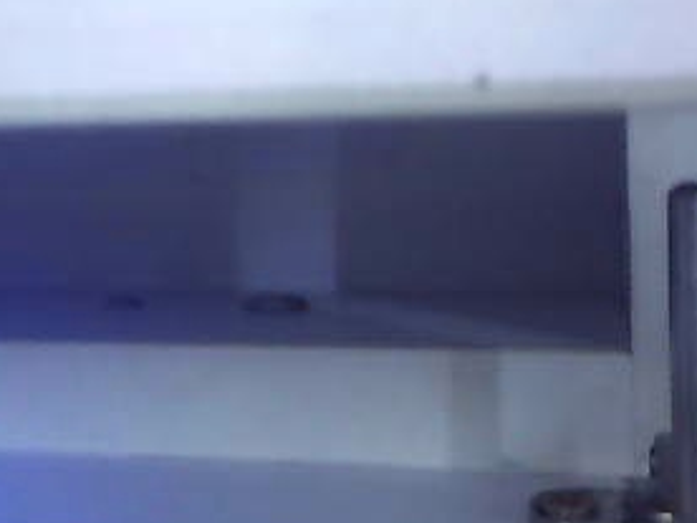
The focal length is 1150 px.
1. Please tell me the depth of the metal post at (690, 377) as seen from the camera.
14.4 centimetres, roughly.
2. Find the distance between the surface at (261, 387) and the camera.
Looks like 18.7 centimetres.
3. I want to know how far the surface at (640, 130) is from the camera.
Close to 17.1 centimetres.
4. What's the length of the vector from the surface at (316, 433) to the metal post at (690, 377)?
Roughly 6.4 centimetres in a straight line.
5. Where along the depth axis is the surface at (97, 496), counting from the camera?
17.4 centimetres from the camera.
